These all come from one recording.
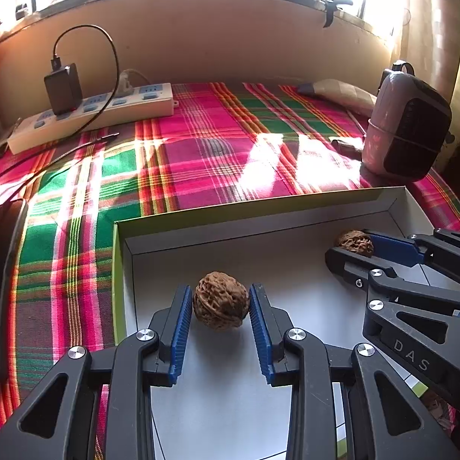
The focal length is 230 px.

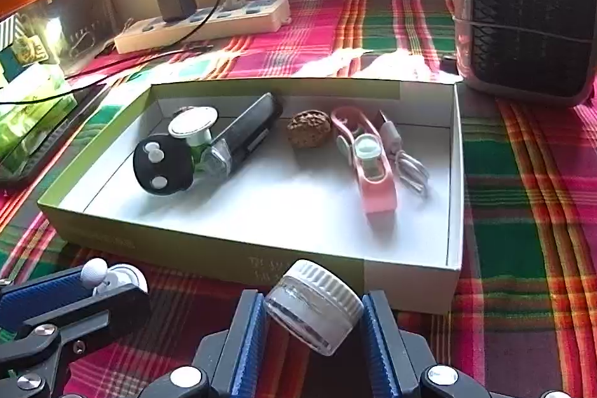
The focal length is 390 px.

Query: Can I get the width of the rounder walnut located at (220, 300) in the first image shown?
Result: roughly 2.8 centimeters
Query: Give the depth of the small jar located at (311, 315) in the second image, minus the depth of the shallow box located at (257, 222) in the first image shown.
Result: -4.4 centimeters
